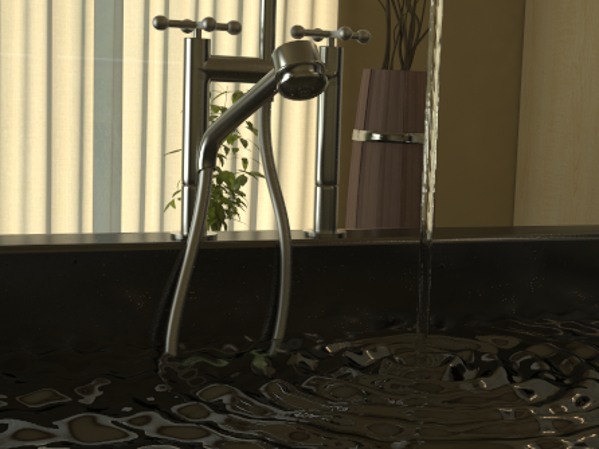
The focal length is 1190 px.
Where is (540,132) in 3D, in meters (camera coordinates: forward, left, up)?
(3.92, -0.80, 0.31)

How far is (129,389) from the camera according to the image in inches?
45.8

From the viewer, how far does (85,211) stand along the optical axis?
350 cm

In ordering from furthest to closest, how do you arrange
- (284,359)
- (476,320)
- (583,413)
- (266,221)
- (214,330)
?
(266,221) > (476,320) > (214,330) > (284,359) > (583,413)

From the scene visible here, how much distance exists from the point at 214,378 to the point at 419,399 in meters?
0.21

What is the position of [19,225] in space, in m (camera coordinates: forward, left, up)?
(3.45, 0.78, 0.00)

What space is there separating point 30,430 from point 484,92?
315cm

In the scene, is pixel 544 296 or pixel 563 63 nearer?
pixel 544 296

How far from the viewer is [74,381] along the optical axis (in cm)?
117

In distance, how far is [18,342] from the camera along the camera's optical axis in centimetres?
129

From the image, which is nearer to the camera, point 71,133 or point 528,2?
point 71,133

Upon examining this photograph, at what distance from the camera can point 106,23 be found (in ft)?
11.4

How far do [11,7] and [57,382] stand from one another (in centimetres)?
238

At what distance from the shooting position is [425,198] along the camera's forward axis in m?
1.25

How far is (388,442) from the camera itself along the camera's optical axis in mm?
995

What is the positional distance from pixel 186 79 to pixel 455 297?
1.40 feet

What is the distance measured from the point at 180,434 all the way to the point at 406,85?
6.89 feet

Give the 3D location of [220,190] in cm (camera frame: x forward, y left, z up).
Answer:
(299, 19, 8)

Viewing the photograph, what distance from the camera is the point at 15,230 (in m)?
3.45

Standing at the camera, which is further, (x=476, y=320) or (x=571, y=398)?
(x=476, y=320)

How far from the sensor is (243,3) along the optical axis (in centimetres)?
359

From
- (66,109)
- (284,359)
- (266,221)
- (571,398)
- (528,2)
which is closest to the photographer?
(571,398)

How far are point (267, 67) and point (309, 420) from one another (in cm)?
49
